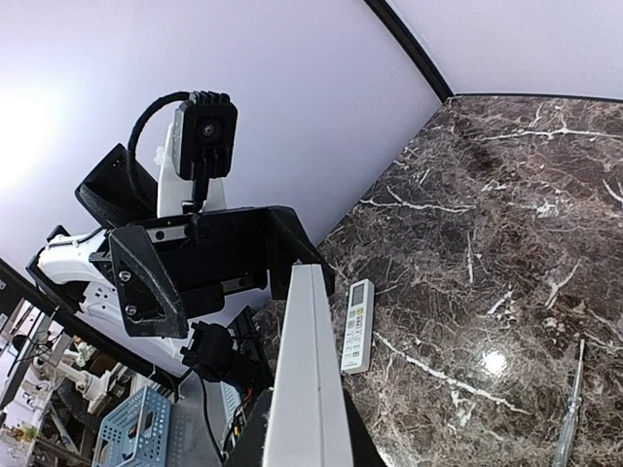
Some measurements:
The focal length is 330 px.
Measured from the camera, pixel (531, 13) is 36.8 centimeters away.
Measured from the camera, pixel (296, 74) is 63.7 centimeters away.
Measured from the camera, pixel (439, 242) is 47.0 centimeters away.
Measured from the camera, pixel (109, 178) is 23.7 centimeters away.
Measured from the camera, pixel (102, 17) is 47.6 centimeters away.
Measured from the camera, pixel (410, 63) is 70.7 centimeters away.
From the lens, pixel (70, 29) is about 45.9 centimeters away.
